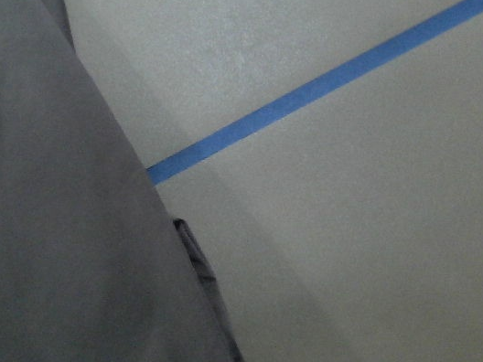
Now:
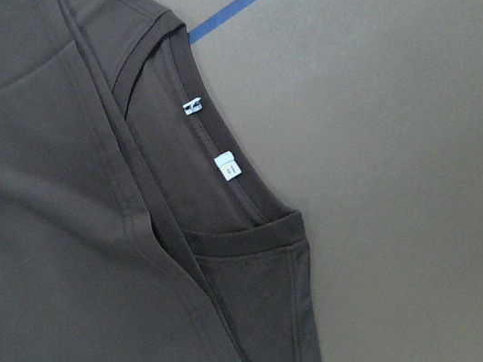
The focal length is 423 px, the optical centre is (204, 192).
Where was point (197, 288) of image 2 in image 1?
out of view
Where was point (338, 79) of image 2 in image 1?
[340, 292]
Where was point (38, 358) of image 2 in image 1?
out of view
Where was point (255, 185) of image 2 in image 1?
out of view
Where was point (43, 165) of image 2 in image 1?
out of view
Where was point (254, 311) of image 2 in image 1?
out of view
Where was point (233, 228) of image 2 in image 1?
out of view
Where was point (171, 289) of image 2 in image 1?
out of view
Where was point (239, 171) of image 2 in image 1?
out of view
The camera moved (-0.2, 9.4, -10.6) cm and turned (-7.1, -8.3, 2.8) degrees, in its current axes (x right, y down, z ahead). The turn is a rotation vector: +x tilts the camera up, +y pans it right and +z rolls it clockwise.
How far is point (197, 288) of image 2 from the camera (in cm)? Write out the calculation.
Match in image 1: out of view, so can't triangulate
Depth by eye ≈ 30.0 cm
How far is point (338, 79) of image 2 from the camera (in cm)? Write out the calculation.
Match in image 1: (340, 292)
Lens distortion: small
With the camera's turn undone = (340, 292) rotated by (7.1, 8.3, -2.8) degrees = (411, 234)
Parallax in y = 234 - 79 = 155 px
Pixels from centre = 234 - 192 = 42 px
Depth = (focal length · move down - pixels from centre · move ahead) / parallax = (423 · 9.4 - 42 · (-10.6)) / 155 = (3976.2 - (-445.2)) / 155 = 4421.4 / 155 = 28.5 cm
